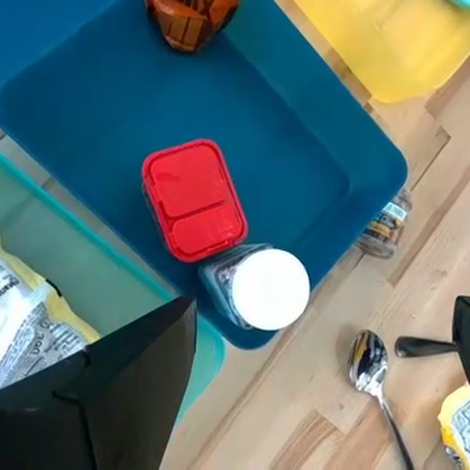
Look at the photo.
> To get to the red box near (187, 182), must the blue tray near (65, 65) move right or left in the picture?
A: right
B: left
A
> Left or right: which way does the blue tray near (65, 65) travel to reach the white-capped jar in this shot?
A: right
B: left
A
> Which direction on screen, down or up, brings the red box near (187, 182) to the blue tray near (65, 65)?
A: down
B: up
B
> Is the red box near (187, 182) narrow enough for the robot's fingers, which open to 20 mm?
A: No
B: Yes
A
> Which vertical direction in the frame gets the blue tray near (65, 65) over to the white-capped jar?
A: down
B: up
A
